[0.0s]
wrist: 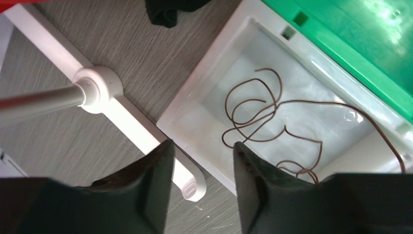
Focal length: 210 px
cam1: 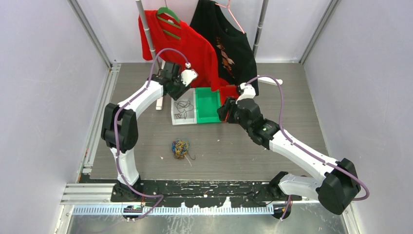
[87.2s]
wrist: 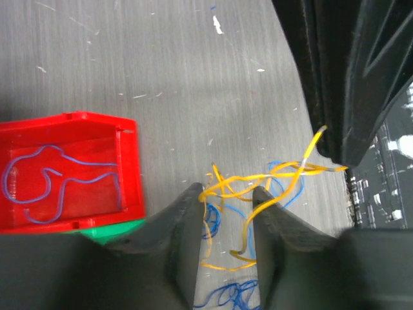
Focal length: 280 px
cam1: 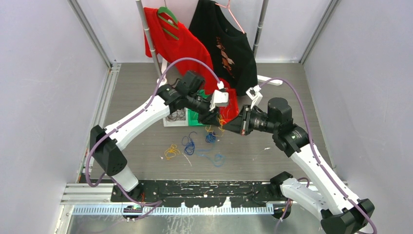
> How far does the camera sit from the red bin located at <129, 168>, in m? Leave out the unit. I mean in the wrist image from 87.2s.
0.34
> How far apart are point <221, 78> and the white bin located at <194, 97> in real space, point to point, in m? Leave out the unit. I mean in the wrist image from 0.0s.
0.07
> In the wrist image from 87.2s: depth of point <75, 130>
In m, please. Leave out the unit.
0.33
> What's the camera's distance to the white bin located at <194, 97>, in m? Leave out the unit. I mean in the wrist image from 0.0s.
0.17
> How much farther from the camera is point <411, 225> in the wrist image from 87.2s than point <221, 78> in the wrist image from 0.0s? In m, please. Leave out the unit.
0.12
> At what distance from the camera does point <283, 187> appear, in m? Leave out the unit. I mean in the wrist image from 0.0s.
0.06
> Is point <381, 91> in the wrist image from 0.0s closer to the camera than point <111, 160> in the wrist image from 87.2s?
yes
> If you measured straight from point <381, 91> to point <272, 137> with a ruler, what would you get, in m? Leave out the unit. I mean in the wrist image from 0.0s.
0.12
